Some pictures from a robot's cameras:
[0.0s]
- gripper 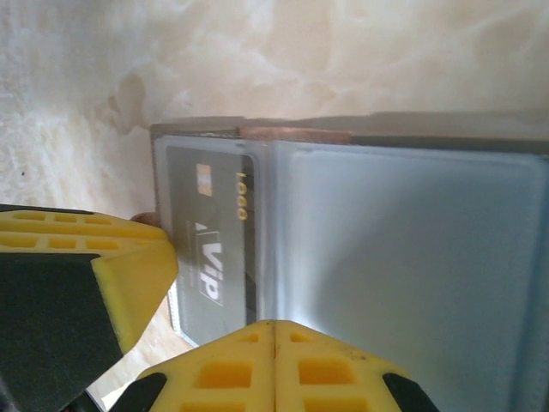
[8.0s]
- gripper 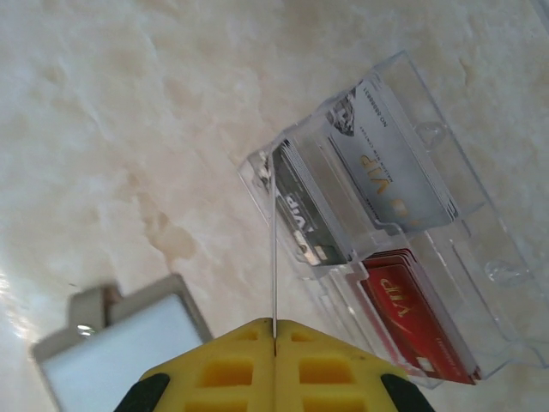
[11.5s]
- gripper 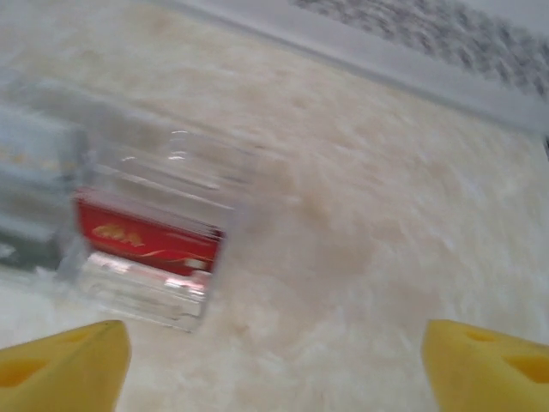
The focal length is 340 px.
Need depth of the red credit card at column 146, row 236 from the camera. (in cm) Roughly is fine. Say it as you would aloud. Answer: Twenty-one centimetres.
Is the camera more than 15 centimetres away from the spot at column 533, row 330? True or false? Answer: True.
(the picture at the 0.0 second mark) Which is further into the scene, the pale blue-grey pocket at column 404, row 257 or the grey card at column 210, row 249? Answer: The grey card.
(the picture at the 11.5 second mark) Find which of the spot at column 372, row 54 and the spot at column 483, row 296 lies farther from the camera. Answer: The spot at column 372, row 54.
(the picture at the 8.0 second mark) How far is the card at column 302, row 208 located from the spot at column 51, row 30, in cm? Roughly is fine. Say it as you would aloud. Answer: Twenty-three centimetres.
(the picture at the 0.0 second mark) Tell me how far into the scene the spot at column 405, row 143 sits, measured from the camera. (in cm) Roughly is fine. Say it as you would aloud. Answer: Eight centimetres.
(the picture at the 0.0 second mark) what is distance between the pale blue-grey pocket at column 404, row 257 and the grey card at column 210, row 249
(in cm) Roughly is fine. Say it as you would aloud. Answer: Eight centimetres.
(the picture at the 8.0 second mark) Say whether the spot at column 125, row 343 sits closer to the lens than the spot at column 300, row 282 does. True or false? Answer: True.
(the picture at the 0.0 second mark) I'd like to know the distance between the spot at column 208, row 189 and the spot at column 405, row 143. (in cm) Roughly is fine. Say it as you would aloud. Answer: Seven centimetres.
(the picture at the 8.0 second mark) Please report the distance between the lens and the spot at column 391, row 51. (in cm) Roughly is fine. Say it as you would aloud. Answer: Thirty centimetres.
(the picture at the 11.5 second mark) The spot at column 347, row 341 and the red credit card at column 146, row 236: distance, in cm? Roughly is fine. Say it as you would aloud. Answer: Eighteen centimetres.
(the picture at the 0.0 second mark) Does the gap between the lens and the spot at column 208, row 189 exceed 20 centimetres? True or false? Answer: False.
